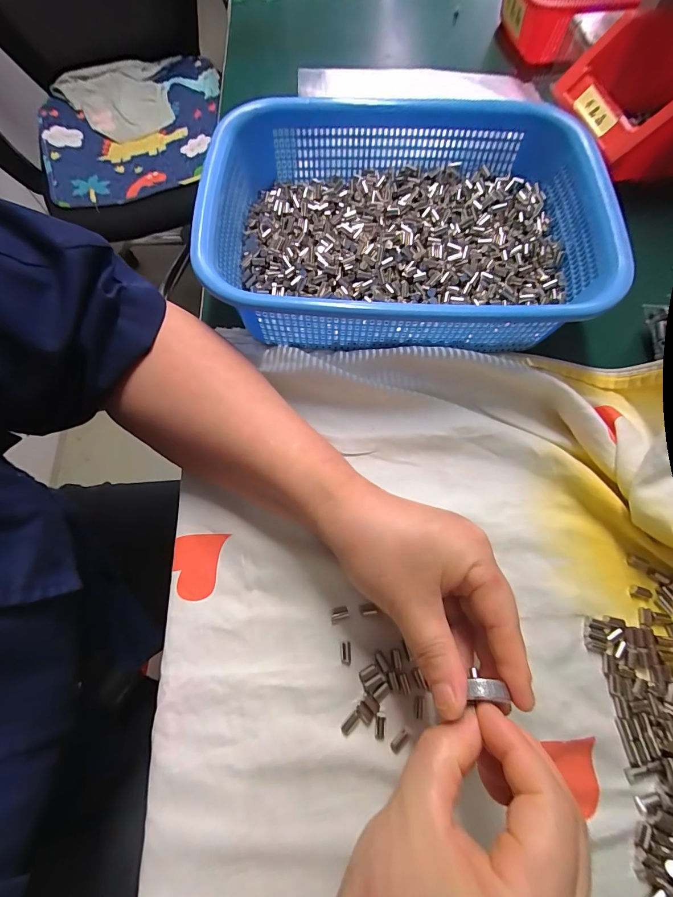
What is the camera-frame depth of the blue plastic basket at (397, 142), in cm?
28.4
